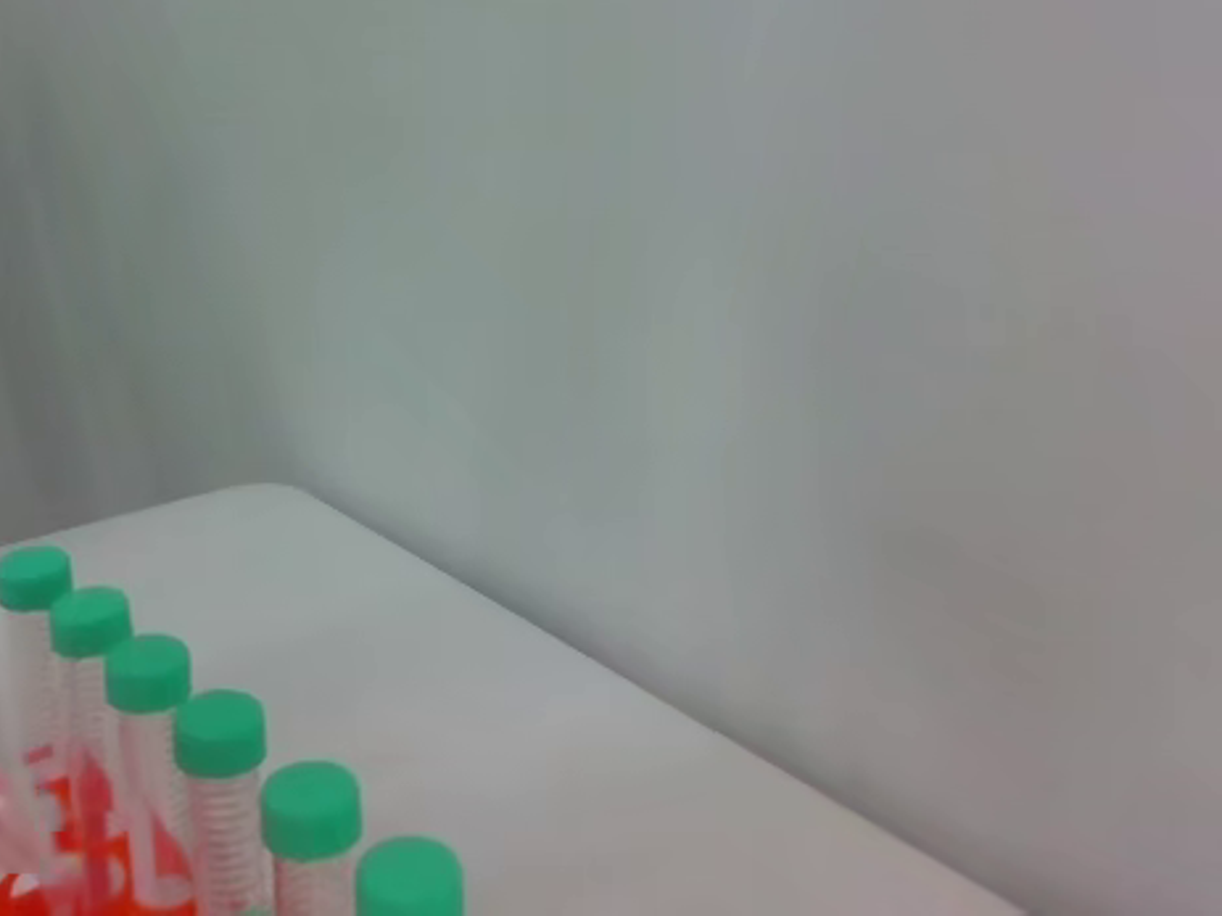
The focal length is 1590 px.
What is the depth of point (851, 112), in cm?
44.5
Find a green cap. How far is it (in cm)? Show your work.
Location: (310, 798)
Endpoints: (262, 811), (360, 811)
Span in the image = 360 − 262 = 98 px
Actual span ≈ 1.9 cm
Depth = focal length × actual span ÷ span in the image = 1590 × 1.9 ÷ 98 = 30.8 cm
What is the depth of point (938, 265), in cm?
43.1
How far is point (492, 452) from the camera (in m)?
0.61
